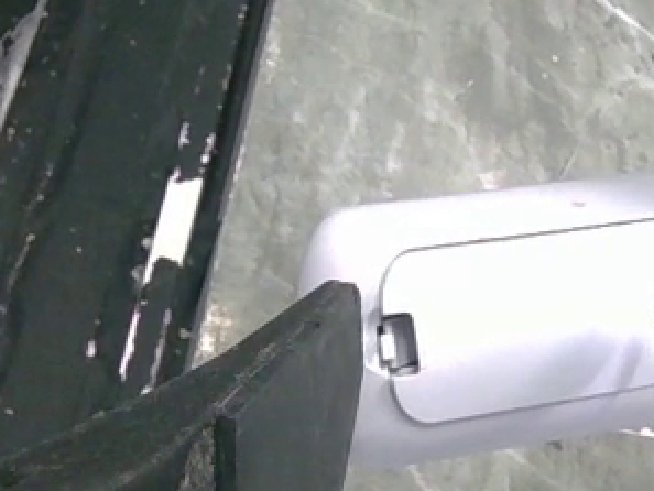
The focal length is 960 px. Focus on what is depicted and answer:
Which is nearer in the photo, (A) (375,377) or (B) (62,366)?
(A) (375,377)

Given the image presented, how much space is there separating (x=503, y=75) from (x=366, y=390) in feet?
0.826

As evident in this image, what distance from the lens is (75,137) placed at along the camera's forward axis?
0.319 metres

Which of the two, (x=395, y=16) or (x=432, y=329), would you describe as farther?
(x=395, y=16)

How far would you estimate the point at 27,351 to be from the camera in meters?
0.299

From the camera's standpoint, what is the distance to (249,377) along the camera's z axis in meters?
0.108

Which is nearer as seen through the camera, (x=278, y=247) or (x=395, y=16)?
(x=278, y=247)

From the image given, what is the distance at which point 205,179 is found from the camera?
330mm

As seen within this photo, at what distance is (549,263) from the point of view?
0.155m

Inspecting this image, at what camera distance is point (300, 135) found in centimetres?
34.6

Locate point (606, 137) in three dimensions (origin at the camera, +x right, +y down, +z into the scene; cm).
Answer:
(11.7, -4.5, 38.8)

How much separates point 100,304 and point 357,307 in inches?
6.97

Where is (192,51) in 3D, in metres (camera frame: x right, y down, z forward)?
(-0.044, -0.066, 0.341)

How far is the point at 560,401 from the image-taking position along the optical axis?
155 mm

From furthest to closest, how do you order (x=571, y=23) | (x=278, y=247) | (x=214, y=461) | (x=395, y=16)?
(x=571, y=23), (x=395, y=16), (x=278, y=247), (x=214, y=461)

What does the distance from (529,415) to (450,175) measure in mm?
212

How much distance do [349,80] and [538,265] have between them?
0.703 ft

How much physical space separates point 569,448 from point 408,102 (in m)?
0.142

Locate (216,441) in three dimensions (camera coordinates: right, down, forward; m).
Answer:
(-0.009, 0.018, 0.093)

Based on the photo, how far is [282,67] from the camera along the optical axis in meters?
0.351

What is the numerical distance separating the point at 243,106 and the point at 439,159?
0.074 meters

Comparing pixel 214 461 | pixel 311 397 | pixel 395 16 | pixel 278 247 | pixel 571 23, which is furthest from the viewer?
pixel 571 23

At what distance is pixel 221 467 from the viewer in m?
0.091
